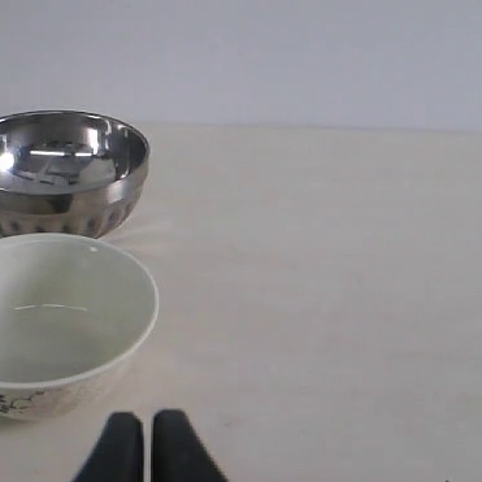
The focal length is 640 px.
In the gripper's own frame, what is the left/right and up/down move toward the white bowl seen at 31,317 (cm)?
Left by 7.1 centimeters; down by 8.4 centimeters

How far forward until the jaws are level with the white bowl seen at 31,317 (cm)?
Approximately 26.1 centimeters

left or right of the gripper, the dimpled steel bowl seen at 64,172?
Left

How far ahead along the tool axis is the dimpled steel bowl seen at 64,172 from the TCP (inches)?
Approximately 15.3 inches

